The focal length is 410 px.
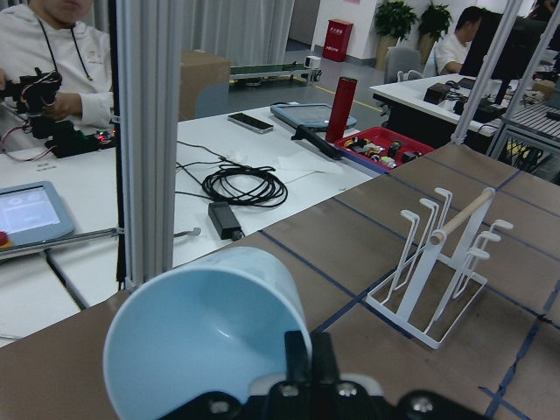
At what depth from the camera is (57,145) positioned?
3.486 feet

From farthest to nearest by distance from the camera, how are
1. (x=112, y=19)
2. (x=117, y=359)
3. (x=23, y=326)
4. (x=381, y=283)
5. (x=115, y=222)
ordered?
(x=115, y=222), (x=381, y=283), (x=23, y=326), (x=112, y=19), (x=117, y=359)

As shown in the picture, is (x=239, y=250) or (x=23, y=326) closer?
(x=239, y=250)

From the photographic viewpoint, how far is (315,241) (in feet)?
2.620

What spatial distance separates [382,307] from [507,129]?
1.523 meters

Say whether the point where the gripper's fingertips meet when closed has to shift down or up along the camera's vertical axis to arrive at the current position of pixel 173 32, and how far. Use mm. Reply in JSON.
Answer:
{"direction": "up", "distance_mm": 253}

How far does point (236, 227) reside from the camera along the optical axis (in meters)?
0.876

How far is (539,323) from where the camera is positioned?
70.3cm

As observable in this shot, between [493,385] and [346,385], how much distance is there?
0.576 meters

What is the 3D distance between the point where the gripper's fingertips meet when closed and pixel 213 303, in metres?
0.074

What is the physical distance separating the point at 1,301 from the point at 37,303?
53mm

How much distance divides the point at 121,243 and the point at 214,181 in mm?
509

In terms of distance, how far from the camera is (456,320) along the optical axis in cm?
67.2

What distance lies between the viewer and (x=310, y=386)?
0.124 m

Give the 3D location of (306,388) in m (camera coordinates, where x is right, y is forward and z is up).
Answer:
(0.007, 0.117, -0.051)

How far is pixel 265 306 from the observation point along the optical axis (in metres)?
0.217

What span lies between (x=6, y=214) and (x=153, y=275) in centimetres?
40.2

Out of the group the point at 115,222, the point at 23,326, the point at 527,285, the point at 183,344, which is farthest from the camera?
the point at 115,222

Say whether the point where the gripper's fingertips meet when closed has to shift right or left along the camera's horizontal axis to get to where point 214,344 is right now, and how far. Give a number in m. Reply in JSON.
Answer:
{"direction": "left", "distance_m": 0.047}

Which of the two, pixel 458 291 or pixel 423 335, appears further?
pixel 458 291

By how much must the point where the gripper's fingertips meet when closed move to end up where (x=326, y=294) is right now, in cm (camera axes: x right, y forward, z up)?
(6.2, 51.8, -8.1)

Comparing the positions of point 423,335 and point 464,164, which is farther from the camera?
point 464,164

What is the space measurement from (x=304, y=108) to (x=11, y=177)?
1.038 m

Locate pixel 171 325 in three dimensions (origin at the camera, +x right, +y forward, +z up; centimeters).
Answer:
(-5.2, 19.2, -5.4)

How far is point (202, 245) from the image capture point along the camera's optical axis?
0.851 metres

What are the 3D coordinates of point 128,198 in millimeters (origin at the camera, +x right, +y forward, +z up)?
(-195, 514, 17)

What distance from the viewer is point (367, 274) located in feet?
2.430
